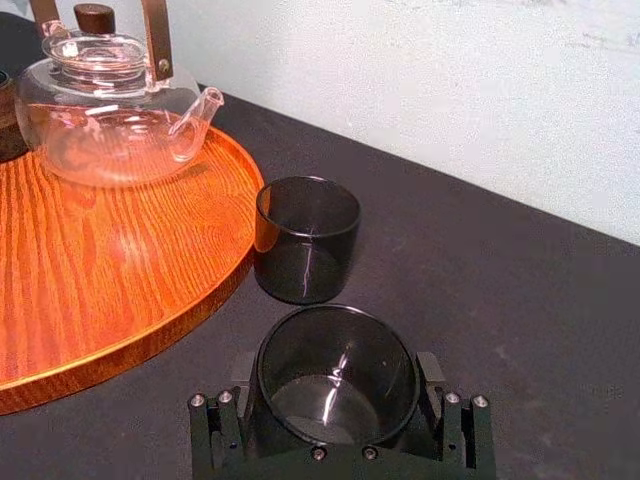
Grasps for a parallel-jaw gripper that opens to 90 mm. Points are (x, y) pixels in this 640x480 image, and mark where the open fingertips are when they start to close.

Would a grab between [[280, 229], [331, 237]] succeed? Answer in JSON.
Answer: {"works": false, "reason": "too_narrow"}

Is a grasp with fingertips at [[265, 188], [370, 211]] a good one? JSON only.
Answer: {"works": false, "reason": "misses"}

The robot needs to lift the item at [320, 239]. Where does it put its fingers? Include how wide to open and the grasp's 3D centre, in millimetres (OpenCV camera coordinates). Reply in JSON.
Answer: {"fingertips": [[239, 232], [369, 248]], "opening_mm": 87, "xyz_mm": [-11, -3, 262]}

